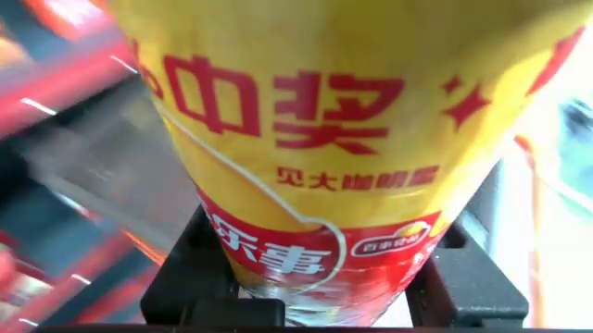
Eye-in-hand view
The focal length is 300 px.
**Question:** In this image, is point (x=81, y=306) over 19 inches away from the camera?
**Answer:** Yes.

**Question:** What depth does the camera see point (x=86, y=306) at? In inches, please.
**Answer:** 29.1 inches.

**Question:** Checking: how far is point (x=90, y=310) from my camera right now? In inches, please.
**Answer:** 29.7 inches.

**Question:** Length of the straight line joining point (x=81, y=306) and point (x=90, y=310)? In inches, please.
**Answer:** 1.4 inches.

